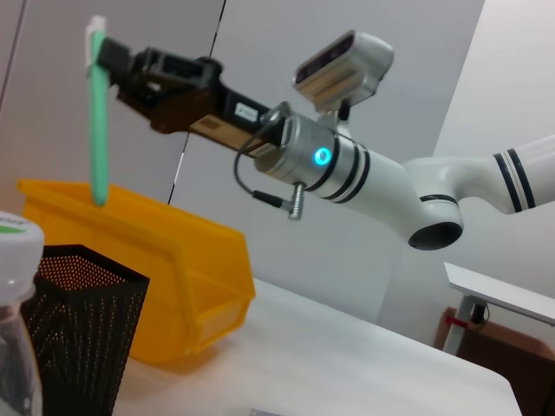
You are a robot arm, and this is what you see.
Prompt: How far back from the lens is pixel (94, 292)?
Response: 13 inches.

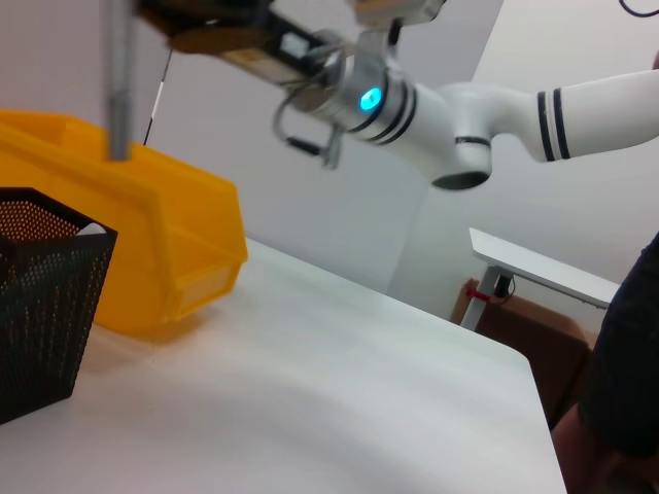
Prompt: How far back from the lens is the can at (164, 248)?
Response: 18 inches.

